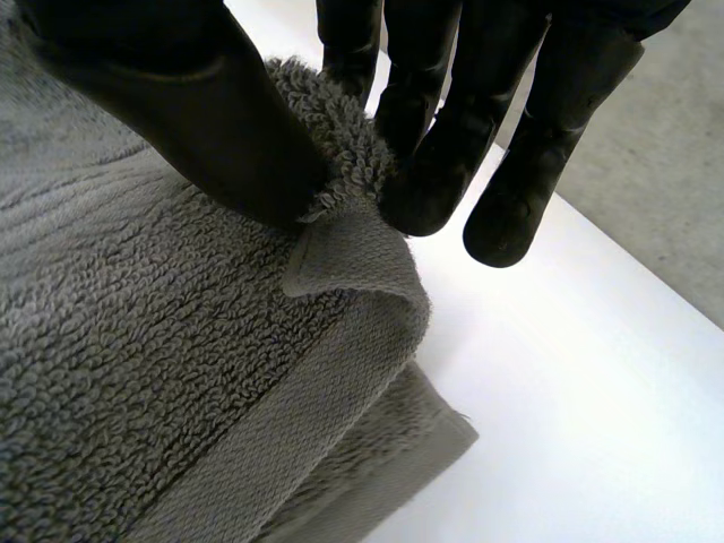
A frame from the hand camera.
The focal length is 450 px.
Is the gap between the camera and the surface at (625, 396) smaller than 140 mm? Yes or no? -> no
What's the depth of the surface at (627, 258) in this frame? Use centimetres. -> 51
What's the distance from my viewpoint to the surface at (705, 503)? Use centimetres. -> 26
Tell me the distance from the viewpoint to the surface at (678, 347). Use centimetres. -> 40
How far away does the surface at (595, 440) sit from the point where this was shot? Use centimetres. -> 25
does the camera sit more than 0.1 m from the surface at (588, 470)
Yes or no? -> yes
